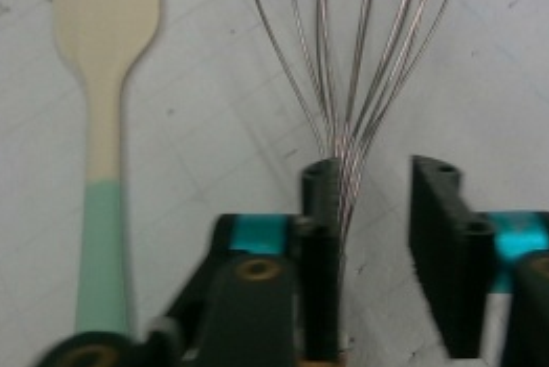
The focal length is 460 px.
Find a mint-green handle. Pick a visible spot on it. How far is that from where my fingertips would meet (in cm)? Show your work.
Where the fingertips would meet: at (364, 214), depth ≈ 11.2 cm
Mint-green handle: at (101, 300), depth ≈ 13.5 cm
Forward = object depth − fingertip depth = 13.5 − 11.2 = 2.3 cm
Right of the fingertips ≈ -7.7 cm
Down from the fingertips ≈ 2.8 cm
Distance = √(forward² + right² + down²) = √(2.3² + (-7.7)² + 2.8²) = 8.5 cm
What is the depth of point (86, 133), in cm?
15.4
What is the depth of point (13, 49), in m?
0.164
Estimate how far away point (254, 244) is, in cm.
8.0
